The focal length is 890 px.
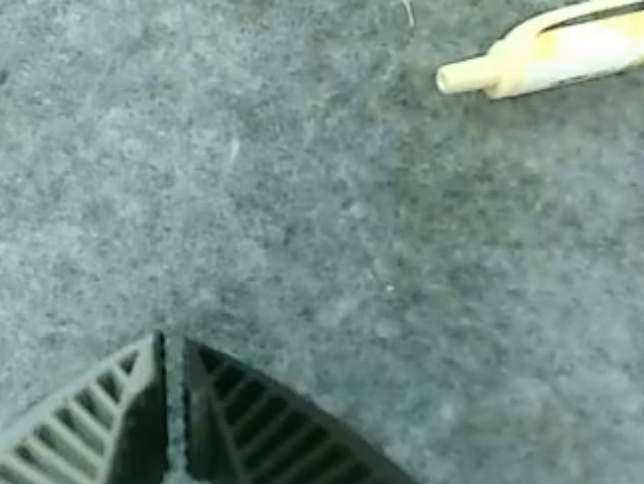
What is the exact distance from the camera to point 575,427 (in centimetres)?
16.3

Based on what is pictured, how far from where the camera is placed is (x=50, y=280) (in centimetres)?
14.1

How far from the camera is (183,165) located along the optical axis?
0.496 ft

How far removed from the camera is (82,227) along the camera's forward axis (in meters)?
0.144

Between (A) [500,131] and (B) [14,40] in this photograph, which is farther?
(A) [500,131]

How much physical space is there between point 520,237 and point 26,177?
0.088 meters

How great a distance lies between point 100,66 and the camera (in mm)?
150

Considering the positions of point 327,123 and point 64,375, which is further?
point 327,123

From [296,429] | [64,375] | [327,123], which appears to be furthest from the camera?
[327,123]

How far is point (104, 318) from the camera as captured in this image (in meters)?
0.142

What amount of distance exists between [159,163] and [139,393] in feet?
0.161

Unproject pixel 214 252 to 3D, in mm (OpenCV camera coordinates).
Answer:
(-18, 2, 150)

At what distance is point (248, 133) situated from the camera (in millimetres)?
156

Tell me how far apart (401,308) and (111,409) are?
0.208 ft

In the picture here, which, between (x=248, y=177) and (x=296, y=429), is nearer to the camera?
(x=296, y=429)

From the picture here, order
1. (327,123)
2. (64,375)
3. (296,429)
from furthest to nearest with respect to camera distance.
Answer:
1. (327,123)
2. (64,375)
3. (296,429)

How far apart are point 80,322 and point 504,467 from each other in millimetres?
76

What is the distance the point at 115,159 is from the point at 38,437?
57 millimetres

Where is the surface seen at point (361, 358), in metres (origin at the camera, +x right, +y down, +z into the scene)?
(0.007, 0.020, 0.155)

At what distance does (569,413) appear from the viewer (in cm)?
16.3

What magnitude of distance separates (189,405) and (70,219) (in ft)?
0.140

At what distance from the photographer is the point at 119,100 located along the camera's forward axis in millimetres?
150

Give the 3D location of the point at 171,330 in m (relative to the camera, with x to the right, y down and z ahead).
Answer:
(-0.025, 0.014, 0.145)
